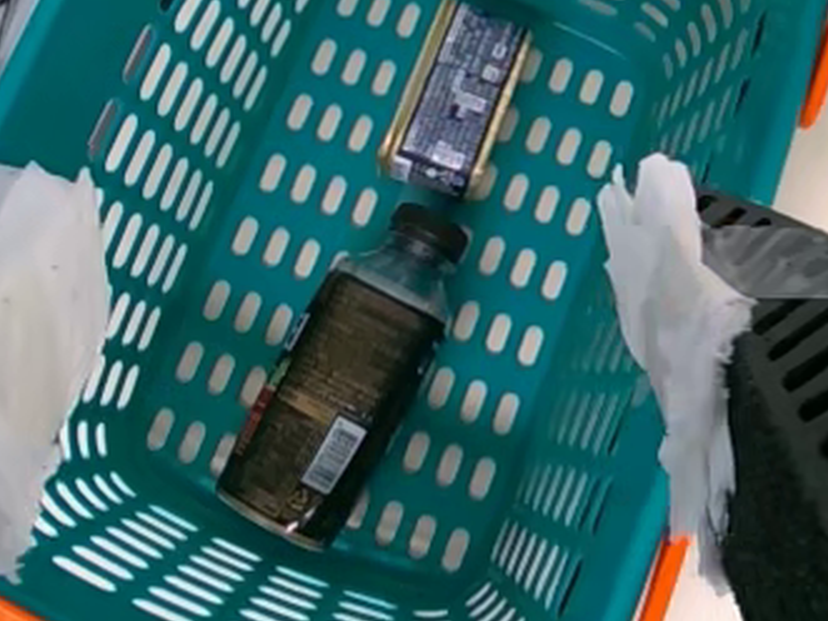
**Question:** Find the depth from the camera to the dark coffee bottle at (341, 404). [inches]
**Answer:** The dark coffee bottle at (341, 404) sits about 17.4 in away.

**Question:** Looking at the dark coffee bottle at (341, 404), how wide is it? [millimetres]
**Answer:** Just about 59 mm.

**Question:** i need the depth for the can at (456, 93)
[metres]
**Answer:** 0.492 m.

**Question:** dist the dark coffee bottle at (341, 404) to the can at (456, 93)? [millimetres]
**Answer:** I'd say 163 mm.

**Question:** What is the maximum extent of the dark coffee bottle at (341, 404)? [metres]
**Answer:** It comes to about 0.166 m.

